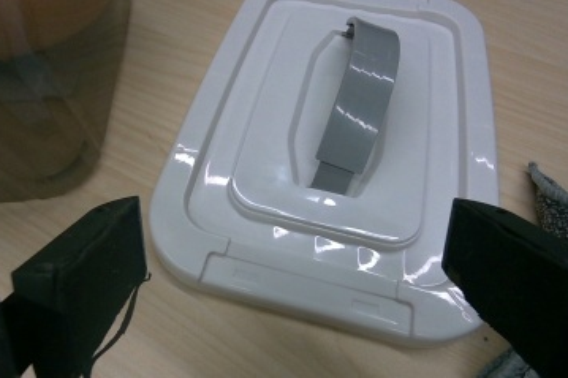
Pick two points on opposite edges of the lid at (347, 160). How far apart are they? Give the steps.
Physical span: about 17.3 cm
Opposite edges: (178, 137), (496, 181)
Apparent span = sqrt((496 - 178)^2 + (181 - 137)^2) = 321 px
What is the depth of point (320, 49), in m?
0.24
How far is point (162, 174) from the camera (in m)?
0.18
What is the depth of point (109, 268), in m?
0.07
